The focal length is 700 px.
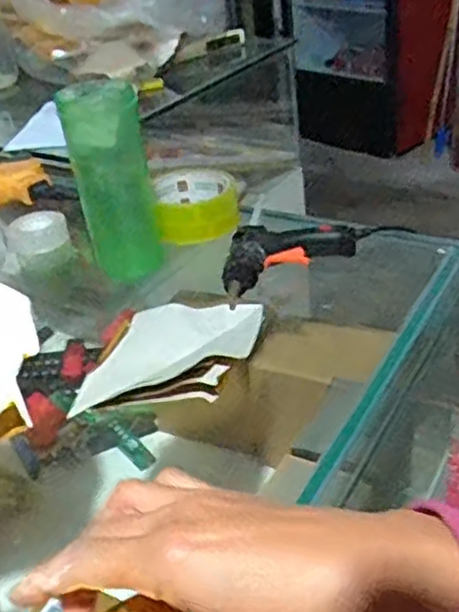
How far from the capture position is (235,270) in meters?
0.549

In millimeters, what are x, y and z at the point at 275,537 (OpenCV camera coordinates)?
(17, 87, 262)

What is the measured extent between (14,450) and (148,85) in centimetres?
59.9

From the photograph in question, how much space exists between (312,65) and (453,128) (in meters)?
0.605

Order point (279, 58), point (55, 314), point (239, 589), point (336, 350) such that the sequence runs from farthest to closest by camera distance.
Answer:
point (279, 58) → point (55, 314) → point (336, 350) → point (239, 589)

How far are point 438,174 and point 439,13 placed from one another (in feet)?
1.913

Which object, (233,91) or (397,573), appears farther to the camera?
(233,91)

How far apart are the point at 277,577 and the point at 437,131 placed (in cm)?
257.7

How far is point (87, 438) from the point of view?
0.753 metres

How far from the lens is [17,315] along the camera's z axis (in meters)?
0.493

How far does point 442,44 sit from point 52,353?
2.097 metres

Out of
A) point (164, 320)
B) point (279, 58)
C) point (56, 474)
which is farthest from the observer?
point (279, 58)

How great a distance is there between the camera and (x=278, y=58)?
1262mm

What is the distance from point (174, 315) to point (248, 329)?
0.198 feet

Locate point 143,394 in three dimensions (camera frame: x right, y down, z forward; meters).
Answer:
(-0.055, 0.057, 0.447)

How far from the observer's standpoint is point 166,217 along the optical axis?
2.064 ft

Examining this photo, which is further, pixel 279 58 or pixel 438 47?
pixel 438 47

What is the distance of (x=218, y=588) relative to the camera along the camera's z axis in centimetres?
25.4

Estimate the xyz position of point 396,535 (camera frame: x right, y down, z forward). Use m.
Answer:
(0.064, 0.088, 0.267)

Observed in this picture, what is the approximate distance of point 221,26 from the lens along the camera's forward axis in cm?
116.2

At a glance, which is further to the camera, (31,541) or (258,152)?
(258,152)

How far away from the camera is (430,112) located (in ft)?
8.248

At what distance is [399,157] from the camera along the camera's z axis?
2.772m
